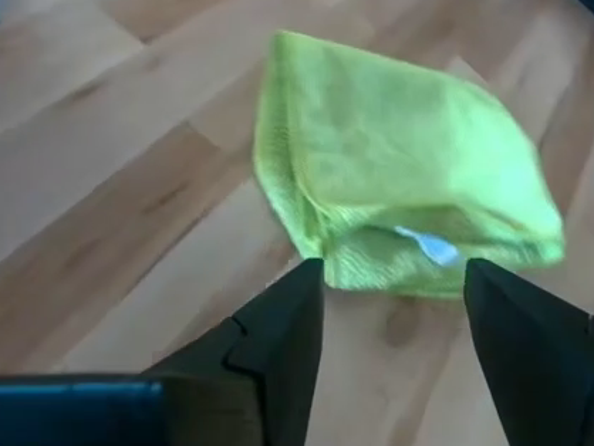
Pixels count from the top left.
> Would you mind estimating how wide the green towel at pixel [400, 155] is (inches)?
Maybe 7.5 inches.
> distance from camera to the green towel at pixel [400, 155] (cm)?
Approximately 27.0 centimetres.
